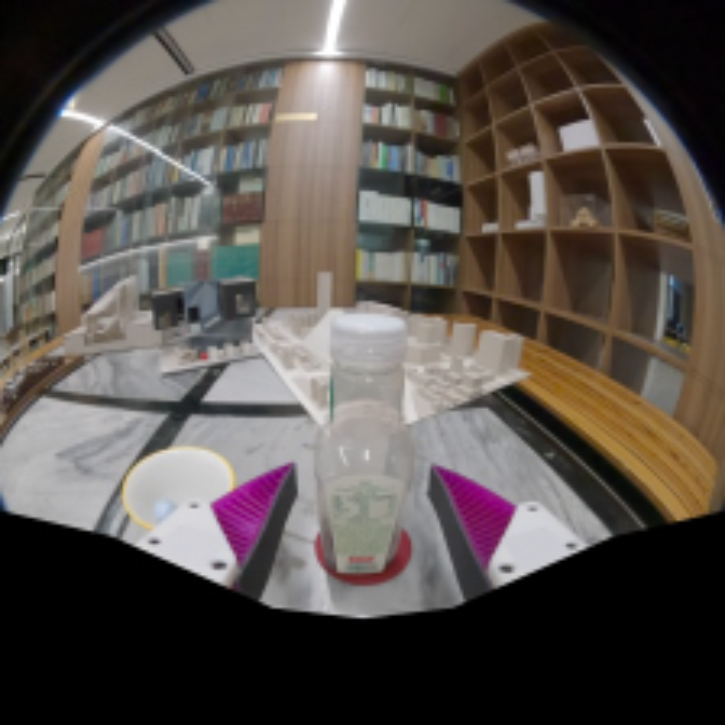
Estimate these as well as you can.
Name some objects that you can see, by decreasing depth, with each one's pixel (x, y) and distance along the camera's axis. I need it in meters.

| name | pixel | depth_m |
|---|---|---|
| wooden bookshelf | [409, 182] | 2.322 |
| white box | [325, 279] | 1.077 |
| white box | [464, 334] | 0.779 |
| white box | [516, 341] | 0.688 |
| white box | [496, 351] | 0.662 |
| white architectural model | [182, 357] | 0.639 |
| white architectural model | [445, 370] | 0.632 |
| red round coaster | [402, 555] | 0.210 |
| white bowl | [176, 474] | 0.192 |
| clear plastic bottle | [364, 461] | 0.139 |

